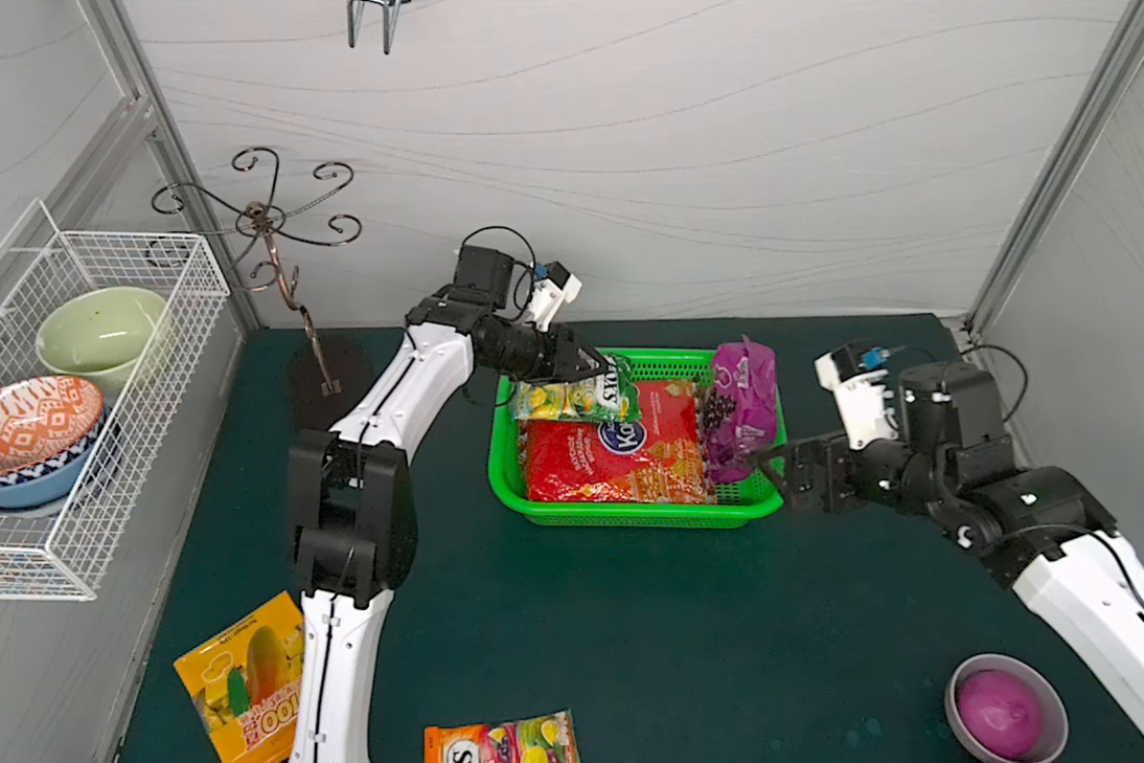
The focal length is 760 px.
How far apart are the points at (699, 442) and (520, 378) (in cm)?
25.2
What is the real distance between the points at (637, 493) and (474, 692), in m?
0.296
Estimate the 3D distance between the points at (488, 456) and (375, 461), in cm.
36.2
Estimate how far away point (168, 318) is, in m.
0.710
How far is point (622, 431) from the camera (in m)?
0.983
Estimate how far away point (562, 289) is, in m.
0.927
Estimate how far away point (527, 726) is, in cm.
81.7
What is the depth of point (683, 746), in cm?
82.5
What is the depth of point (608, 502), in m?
0.932
